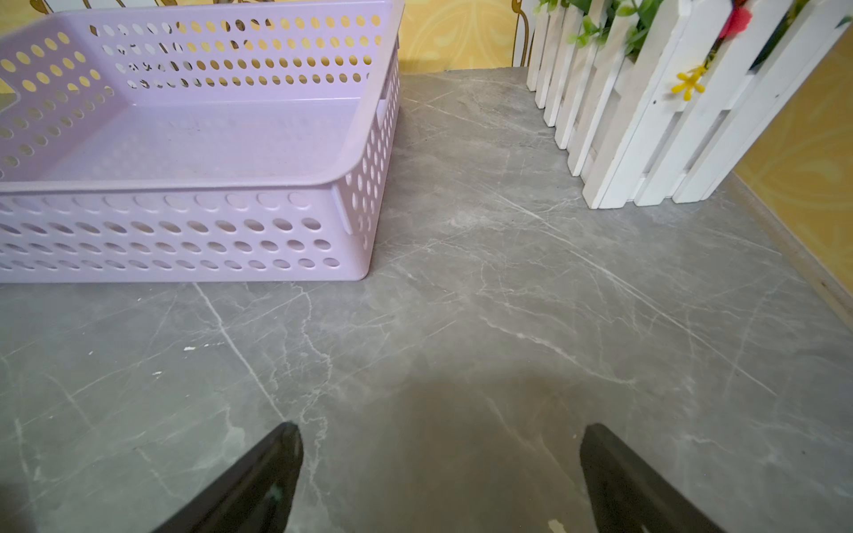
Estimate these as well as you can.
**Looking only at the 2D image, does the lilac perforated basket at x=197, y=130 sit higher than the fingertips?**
Yes.

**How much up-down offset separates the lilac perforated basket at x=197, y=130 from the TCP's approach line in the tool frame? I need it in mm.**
Roughly 69 mm up.

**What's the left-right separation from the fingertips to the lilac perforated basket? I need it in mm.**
244 mm left, roughly.

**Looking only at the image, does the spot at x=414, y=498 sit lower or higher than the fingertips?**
The spot at x=414, y=498 is lower in the image.

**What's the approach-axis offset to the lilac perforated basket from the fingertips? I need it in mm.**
It's 265 mm.

